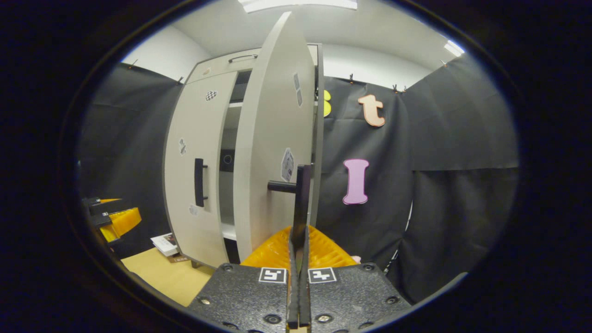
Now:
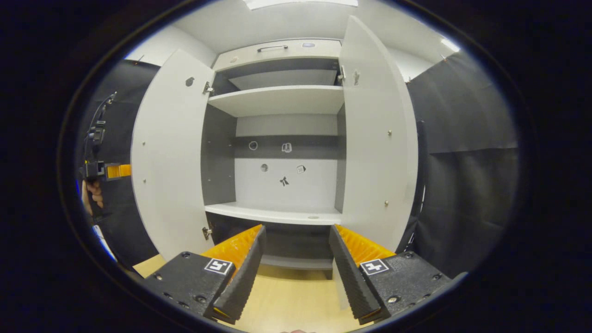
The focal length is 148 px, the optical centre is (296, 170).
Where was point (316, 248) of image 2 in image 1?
hidden
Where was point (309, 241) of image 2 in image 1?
hidden
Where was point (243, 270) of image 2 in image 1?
on the gripper
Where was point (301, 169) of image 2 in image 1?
hidden
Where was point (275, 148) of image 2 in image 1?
hidden
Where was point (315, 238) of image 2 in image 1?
hidden
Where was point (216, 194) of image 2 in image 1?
hidden
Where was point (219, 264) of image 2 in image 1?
on the gripper
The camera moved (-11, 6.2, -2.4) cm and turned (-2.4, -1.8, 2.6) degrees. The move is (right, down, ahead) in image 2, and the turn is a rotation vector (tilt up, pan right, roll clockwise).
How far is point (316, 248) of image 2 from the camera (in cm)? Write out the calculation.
Same point in image 1: hidden, so can't triangulate
Depth by eye ≈ 56.5 cm
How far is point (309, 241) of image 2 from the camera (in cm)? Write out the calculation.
Same point in image 1: hidden, so can't triangulate
Depth by eye ≈ 60.5 cm
